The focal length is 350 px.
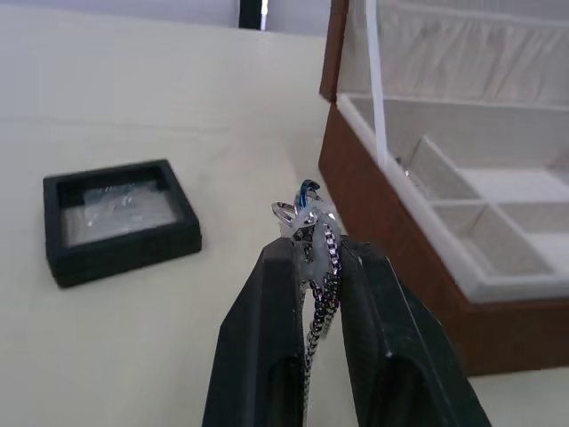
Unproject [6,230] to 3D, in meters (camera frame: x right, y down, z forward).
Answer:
(-0.147, 0.010, 0.182)

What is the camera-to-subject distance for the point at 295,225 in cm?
9.8

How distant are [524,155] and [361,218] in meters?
0.20

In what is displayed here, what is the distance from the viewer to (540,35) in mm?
266

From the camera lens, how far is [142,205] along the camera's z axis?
202mm

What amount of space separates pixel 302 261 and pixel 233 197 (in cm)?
14.0

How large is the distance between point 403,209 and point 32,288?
0.554 ft

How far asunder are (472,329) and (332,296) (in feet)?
0.22

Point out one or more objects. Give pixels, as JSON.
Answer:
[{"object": "chain", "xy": [313, 233]}]

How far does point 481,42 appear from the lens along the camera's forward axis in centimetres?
25.9

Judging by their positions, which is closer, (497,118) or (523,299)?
(523,299)

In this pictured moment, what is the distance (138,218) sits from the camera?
0.637 ft

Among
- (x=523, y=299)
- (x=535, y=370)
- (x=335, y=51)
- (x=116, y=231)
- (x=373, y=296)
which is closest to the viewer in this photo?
(x=373, y=296)

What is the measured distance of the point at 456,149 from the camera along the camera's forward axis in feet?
0.89

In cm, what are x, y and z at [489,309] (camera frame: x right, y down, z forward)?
(6.8, 3.2, 11.6)

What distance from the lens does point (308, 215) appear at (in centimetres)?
9.6

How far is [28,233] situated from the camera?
18.3cm

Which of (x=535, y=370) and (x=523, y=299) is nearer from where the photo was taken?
(x=523, y=299)
